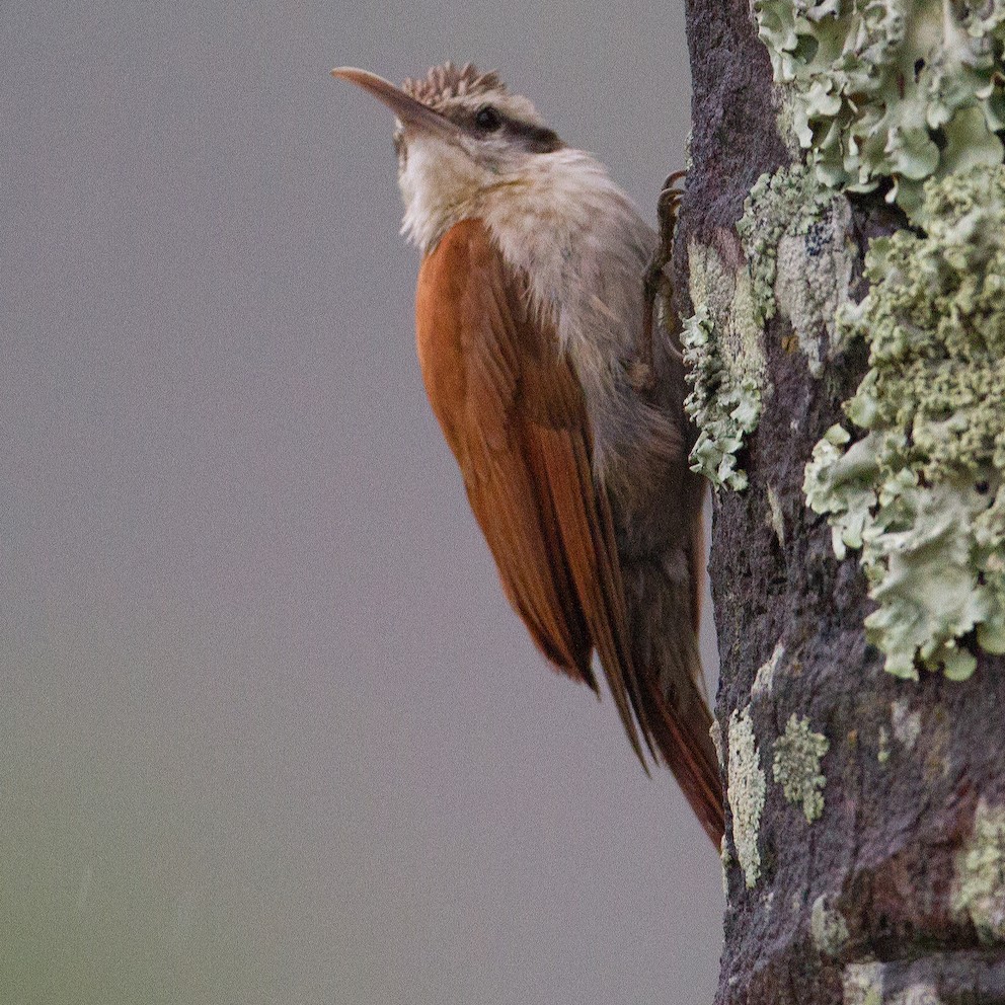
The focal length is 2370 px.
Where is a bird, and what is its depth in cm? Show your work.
Pixel: (563, 398)
Edge pixels: (448, 64), (715, 842)
Size in the image = √((715 - 448)² + (842 - 64)²) = 823 px
Physical size ≈ 16.5 cm
Depth = focal length · physical size / size in the image = 2370 · 16.5 / 823 = 47.5 cm
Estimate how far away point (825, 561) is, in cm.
31.9
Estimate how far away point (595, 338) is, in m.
0.469
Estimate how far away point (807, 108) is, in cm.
32.1
